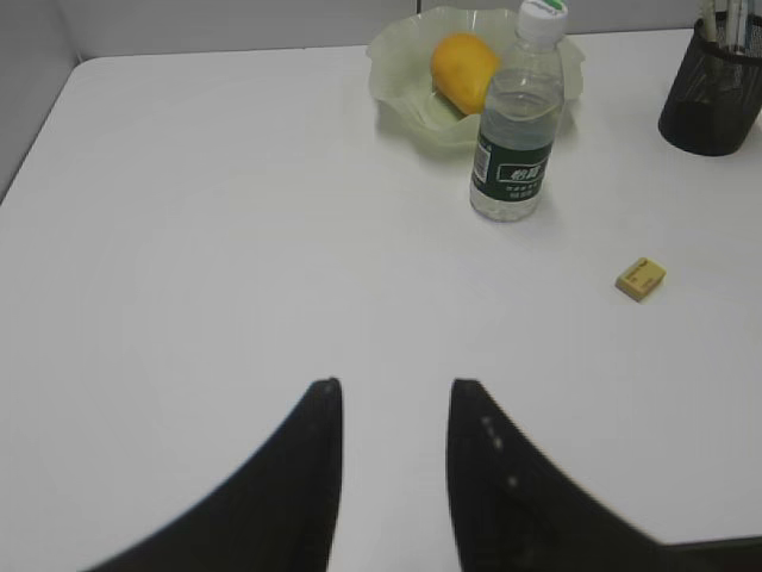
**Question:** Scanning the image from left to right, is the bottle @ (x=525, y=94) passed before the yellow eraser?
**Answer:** yes

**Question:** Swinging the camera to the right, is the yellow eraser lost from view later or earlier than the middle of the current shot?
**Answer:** later

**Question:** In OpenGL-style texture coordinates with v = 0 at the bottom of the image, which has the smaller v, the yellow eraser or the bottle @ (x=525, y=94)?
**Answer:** the yellow eraser

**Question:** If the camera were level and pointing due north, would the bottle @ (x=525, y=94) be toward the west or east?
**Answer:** east

